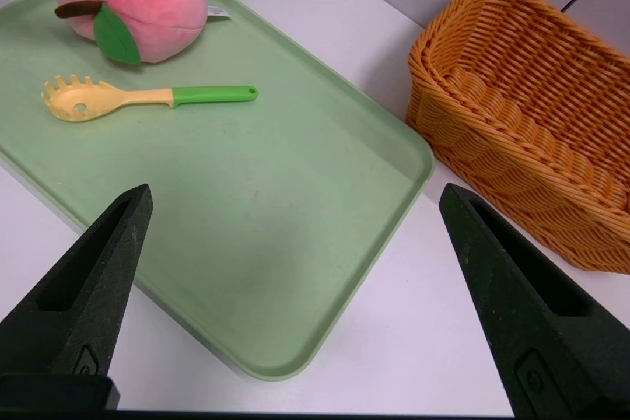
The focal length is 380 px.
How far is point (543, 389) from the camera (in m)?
0.069
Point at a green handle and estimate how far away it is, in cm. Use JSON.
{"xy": [200, 94], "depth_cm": 32.6}
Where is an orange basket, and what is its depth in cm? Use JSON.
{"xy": [519, 112], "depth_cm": 40.7}
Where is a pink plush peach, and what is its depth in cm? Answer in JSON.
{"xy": [164, 22], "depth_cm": 29.5}
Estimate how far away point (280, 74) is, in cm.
37.1
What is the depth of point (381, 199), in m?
0.335
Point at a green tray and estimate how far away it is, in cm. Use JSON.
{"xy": [286, 175], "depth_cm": 32.5}
